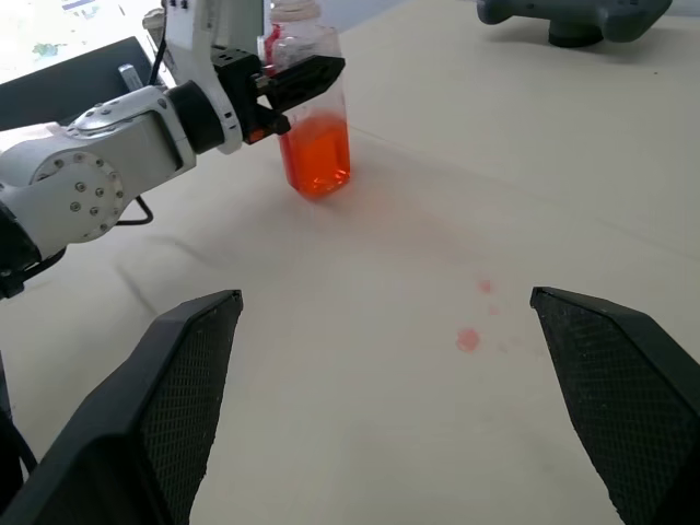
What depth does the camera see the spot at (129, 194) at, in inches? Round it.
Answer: 11 inches.
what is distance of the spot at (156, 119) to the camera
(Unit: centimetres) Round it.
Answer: 29 centimetres.
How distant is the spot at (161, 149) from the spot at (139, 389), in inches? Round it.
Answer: 11 inches.
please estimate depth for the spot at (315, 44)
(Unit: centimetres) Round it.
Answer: 32 centimetres.
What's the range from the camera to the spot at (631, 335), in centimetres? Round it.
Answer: 7 centimetres.
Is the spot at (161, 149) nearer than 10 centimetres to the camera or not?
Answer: No.
